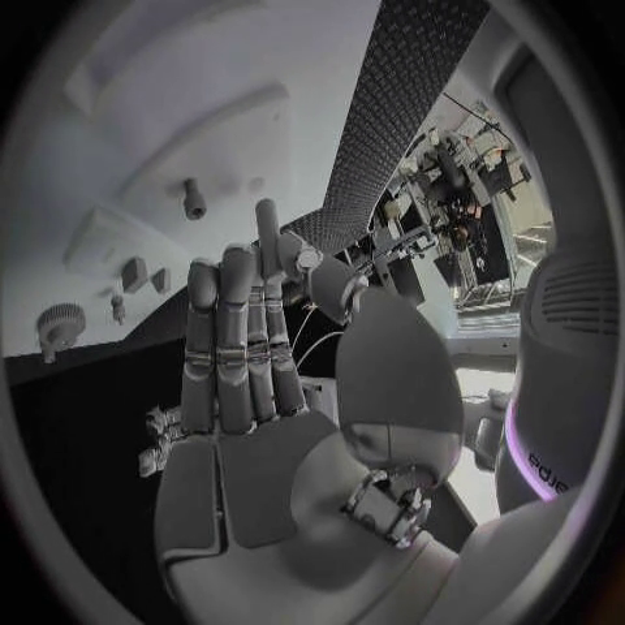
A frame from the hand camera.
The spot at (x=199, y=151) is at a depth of 7 cm.
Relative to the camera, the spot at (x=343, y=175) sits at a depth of 20 cm.
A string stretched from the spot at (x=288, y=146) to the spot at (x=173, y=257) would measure 14 cm.
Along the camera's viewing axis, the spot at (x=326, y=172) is 18 cm out.
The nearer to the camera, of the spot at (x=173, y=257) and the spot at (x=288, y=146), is the spot at (x=288, y=146).
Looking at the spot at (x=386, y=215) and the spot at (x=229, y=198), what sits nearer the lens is the spot at (x=229, y=198).
